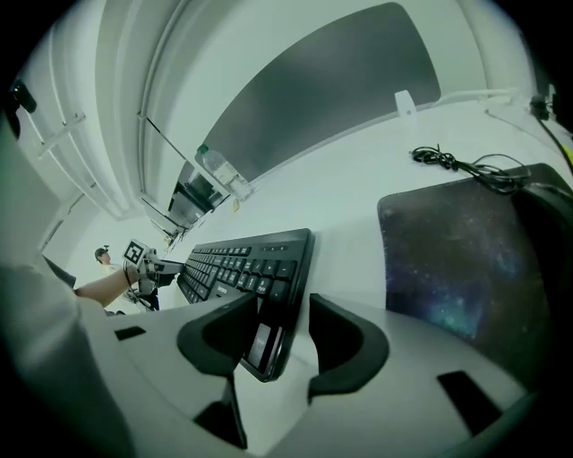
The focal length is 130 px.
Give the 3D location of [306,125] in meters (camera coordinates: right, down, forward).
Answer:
(0.050, -0.258, 0.294)

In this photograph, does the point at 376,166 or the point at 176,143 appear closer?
the point at 376,166

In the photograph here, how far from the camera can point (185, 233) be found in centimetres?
99.4

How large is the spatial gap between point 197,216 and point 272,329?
3.528 feet

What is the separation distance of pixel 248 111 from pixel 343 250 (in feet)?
1.338

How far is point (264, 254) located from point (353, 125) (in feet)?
1.150

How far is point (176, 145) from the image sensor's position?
2.524 ft

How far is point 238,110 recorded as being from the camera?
0.962 ft

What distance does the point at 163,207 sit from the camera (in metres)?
1.490

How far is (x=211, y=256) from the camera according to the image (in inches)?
8.04

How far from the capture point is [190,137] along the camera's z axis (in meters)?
0.688

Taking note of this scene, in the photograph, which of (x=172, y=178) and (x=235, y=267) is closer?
(x=235, y=267)

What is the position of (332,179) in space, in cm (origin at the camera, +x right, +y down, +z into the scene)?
(7.3, -7.6, 20.2)

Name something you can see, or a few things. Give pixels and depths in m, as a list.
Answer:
- keyboard (241, 264): 0.145 m

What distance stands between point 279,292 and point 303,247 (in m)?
0.048

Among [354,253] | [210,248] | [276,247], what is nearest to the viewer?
[354,253]

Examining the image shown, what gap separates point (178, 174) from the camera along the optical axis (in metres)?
1.044

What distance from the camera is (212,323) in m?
0.051
